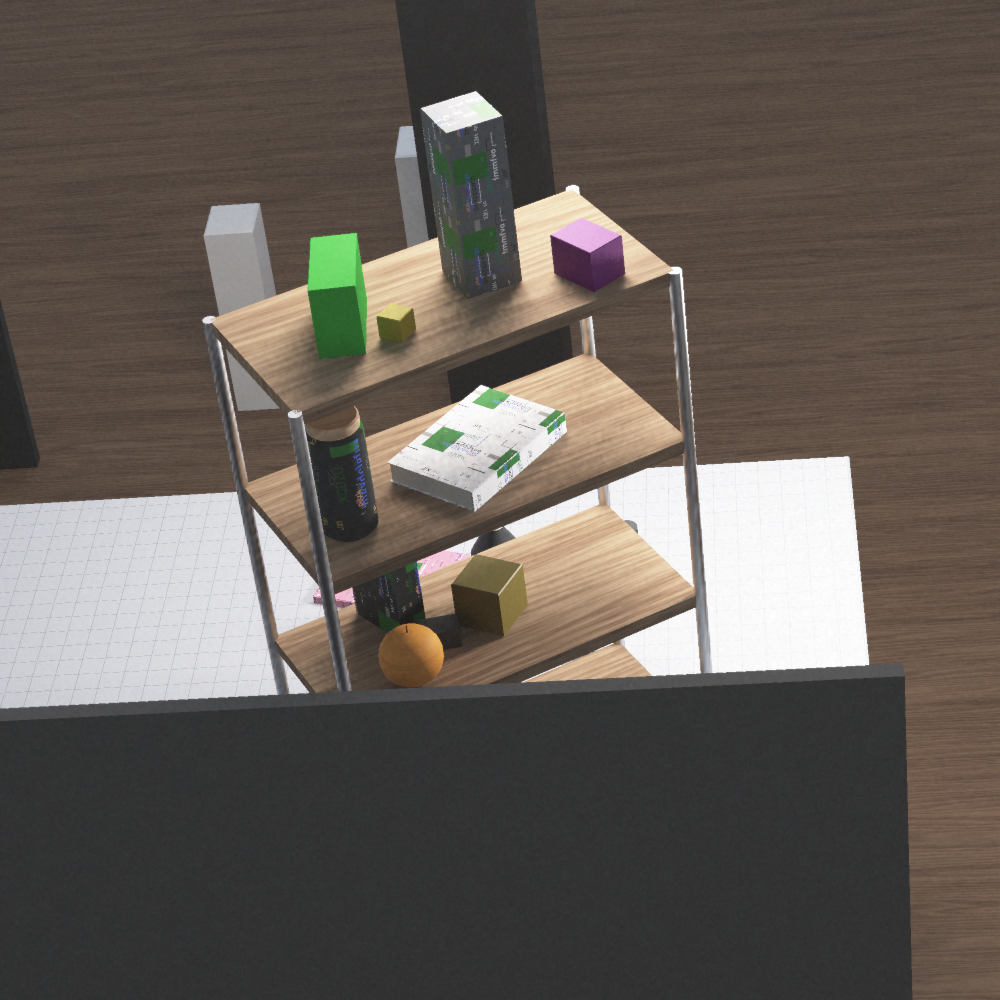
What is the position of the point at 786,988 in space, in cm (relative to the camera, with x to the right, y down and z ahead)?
(31.3, 53.4, 295.2)

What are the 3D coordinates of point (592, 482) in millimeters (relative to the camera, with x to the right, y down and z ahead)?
(105, -20, 3065)

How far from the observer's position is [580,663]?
11.513ft

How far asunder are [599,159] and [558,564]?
3.393m

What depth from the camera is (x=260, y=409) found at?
5.828 metres

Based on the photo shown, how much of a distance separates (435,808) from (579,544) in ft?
1.990

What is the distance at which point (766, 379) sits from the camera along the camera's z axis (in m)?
5.723

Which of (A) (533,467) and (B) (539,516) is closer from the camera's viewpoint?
(A) (533,467)

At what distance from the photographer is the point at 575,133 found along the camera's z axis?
6697mm

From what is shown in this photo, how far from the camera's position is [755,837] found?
2.823 m

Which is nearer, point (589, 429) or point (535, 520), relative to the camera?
point (589, 429)

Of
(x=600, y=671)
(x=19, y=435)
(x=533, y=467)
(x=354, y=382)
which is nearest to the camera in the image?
(x=354, y=382)

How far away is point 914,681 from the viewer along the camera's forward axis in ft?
16.015

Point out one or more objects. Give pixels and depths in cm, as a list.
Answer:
- cube (396, 323): 289.6 cm

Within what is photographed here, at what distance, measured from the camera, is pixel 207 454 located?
571.7 cm

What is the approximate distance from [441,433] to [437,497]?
9.3 centimetres

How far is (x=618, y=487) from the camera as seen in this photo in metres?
3.847

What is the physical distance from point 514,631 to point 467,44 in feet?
6.820
